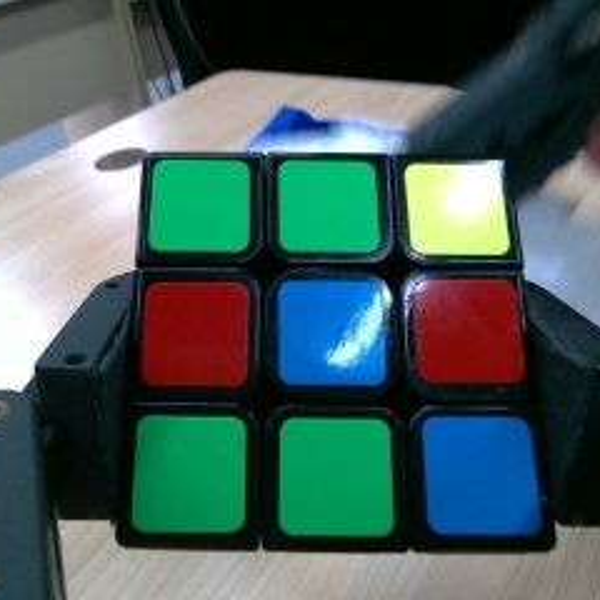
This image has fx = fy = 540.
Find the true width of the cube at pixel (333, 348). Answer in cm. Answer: 1.7 centimetres.
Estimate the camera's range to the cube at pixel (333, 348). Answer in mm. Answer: 83 millimetres.
